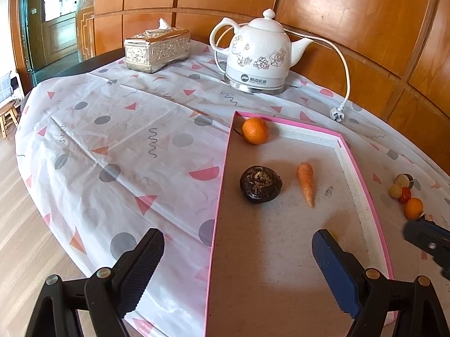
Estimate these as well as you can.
Operator: Which side of the photo, bottom or top, should a crop start from so that the orange at pixel <255, 128> disappears before the white kettle?
Robot: bottom
Operator: If the carrot were dragged vertically to the bottom of the photo, would the bottom-left quarter contain it?
Robot: no
